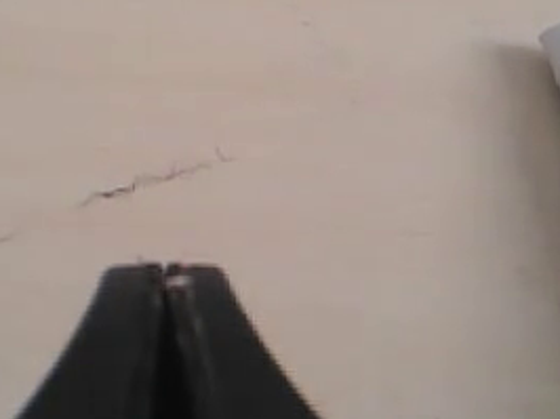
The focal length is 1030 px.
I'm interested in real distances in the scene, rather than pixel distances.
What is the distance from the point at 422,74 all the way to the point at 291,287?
0.489 feet

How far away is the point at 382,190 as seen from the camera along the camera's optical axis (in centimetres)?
40.7

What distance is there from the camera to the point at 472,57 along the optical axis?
485mm

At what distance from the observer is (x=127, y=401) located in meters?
0.09

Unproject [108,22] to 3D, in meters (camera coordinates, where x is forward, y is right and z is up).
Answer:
(0.462, -0.078, 0.085)

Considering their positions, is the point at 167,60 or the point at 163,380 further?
the point at 167,60

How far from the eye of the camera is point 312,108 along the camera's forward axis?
0.44 metres

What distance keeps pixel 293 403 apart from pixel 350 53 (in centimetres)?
39.4

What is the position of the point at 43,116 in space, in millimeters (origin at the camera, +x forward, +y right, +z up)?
(407, -94, 36)

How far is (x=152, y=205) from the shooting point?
1.248ft

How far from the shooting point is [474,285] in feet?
1.24

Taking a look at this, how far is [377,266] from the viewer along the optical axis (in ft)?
1.24

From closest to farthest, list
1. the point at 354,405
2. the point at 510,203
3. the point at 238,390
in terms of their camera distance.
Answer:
1. the point at 238,390
2. the point at 354,405
3. the point at 510,203

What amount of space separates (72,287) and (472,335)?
13.3 centimetres

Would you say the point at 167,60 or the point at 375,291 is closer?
the point at 375,291

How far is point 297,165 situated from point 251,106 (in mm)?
39

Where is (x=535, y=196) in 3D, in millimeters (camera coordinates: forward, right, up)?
(420, 98, 6)

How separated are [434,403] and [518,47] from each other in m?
0.22

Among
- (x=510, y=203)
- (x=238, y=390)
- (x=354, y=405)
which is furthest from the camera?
(x=510, y=203)

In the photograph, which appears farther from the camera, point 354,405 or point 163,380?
point 354,405

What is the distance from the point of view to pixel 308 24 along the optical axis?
487mm

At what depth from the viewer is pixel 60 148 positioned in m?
0.40

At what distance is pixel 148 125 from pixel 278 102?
0.195 ft
